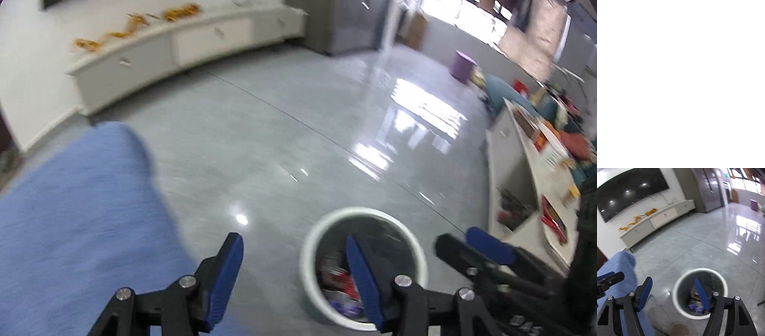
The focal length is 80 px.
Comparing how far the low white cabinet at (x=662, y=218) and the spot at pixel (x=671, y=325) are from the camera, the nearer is the spot at pixel (x=671, y=325).
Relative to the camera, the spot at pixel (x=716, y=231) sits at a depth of 1095 mm.
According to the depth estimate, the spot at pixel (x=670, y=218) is 1575 mm from the camera.
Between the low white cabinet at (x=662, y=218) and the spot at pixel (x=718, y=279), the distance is 1494 mm.
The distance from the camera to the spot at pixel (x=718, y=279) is 342 mm.
